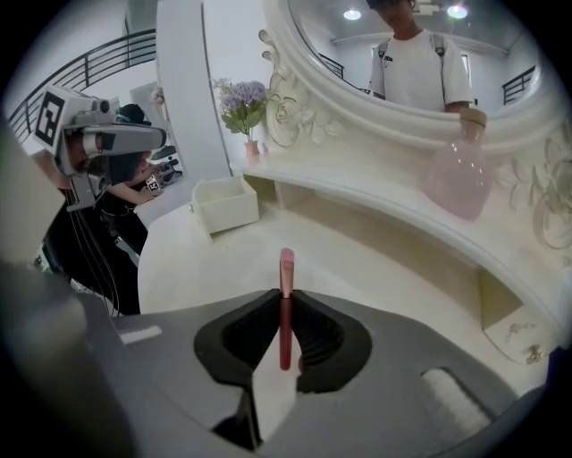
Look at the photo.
How far off is the small white drawer @ (225, 212) from whoever took this picture in inches? Just the number.
=> 8.9
Point to a raised shelf.
=> (357, 192)
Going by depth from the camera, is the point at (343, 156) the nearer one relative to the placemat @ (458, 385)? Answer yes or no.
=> placemat not visible
